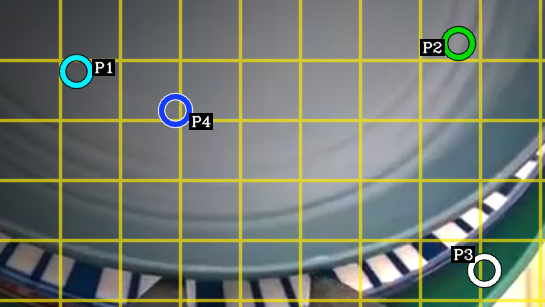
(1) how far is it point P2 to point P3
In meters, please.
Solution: The distance from point P2 to point P3 is 0.061 m.
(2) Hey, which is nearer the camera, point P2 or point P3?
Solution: Between point P2 and point P3, the one closer to the camera is point P3.
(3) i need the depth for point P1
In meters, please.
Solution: In this image, the depth of point P1 is roughly 0.135 m.
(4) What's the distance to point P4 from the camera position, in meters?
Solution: In camera coordinates, point P4 has a depth of 0.138 m.
